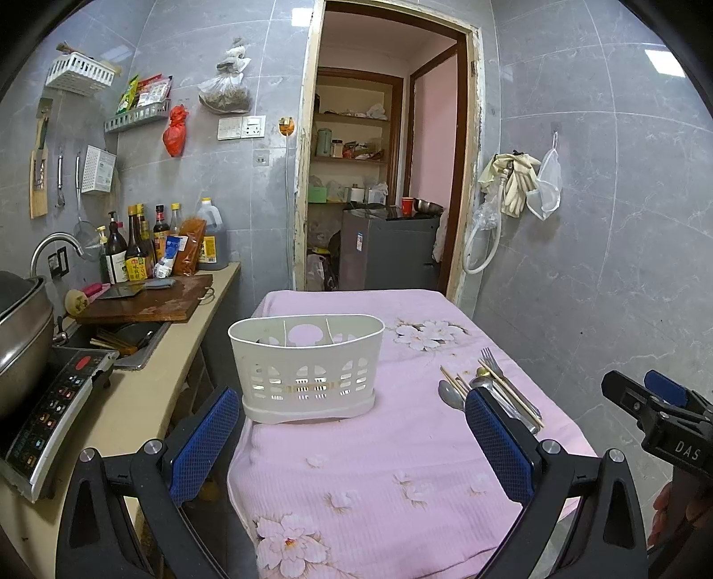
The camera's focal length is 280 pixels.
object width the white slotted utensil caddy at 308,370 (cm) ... 17.3
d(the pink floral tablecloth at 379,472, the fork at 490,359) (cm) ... 33.8
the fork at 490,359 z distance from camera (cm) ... 48.4
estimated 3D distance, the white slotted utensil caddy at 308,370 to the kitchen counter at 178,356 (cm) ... 28.7
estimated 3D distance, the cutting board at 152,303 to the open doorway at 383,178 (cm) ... 211.0
